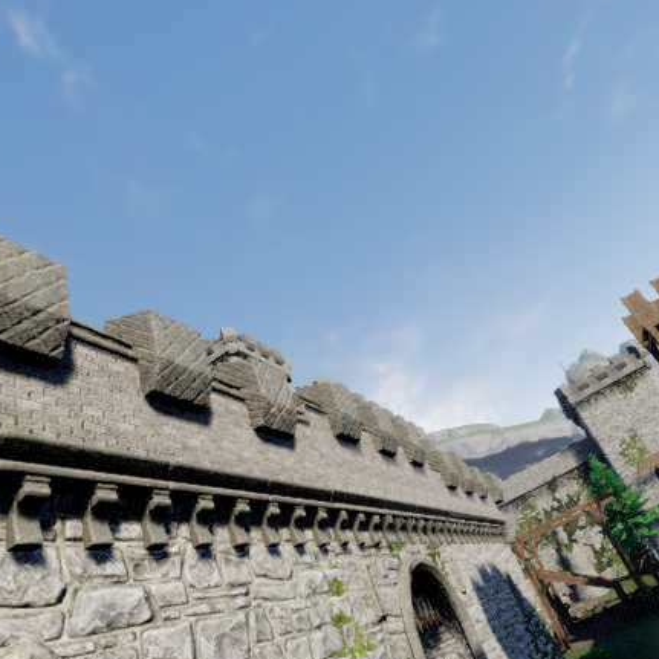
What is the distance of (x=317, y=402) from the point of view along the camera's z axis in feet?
50.7

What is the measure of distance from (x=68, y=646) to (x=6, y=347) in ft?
13.0

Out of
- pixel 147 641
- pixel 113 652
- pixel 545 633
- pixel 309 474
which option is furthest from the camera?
pixel 545 633

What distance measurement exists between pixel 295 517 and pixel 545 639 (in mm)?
21426

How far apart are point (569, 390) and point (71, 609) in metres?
61.9

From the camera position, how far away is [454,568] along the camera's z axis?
1823cm

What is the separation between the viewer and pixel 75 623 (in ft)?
21.2

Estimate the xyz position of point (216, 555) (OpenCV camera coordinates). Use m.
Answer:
(-2.02, 4.18, 9.01)

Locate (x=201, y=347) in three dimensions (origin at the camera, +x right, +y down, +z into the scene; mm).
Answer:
(-2616, 441, 10731)

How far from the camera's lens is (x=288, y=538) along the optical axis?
11.0m

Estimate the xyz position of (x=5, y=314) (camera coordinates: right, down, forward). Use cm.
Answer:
(-435, -16, 736)

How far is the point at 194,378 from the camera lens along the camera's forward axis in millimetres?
10018

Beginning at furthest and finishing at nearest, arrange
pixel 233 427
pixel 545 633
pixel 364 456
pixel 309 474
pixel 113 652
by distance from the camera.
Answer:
pixel 545 633 > pixel 364 456 > pixel 309 474 > pixel 233 427 > pixel 113 652

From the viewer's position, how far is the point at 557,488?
57.5 meters

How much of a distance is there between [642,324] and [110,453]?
28729 mm

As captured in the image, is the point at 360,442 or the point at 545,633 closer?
the point at 360,442

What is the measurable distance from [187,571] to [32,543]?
264cm

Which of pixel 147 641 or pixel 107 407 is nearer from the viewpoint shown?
pixel 147 641

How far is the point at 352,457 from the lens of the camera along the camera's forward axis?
15189 mm

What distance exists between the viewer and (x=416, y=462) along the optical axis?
19762 millimetres

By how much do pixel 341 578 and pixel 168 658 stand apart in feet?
18.3

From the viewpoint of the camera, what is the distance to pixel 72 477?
23.7ft

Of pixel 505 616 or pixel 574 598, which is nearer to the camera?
pixel 505 616
